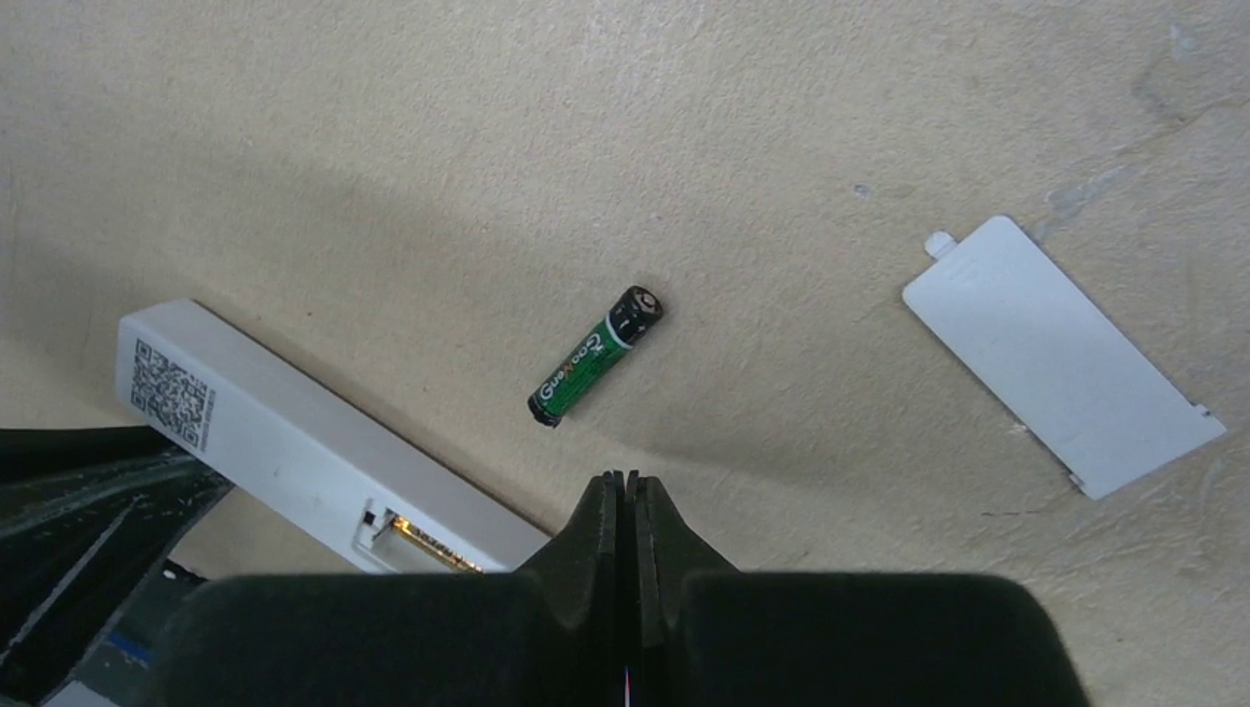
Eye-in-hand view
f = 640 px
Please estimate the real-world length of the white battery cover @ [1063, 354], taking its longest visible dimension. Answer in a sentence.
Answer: The length of the white battery cover @ [1063, 354] is about 6.5 cm.
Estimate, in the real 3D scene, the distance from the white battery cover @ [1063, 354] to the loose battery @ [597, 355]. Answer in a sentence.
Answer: The vector from the white battery cover @ [1063, 354] to the loose battery @ [597, 355] has a length of 9.5 cm.
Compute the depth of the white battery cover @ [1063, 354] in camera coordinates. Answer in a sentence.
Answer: Seen from the camera, the white battery cover @ [1063, 354] lies at a depth of 12.3 cm.
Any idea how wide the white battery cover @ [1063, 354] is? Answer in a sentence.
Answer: The white battery cover @ [1063, 354] measures 2.4 cm across.
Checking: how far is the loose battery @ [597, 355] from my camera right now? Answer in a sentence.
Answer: The z-distance from the camera to the loose battery @ [597, 355] is 14.8 cm.
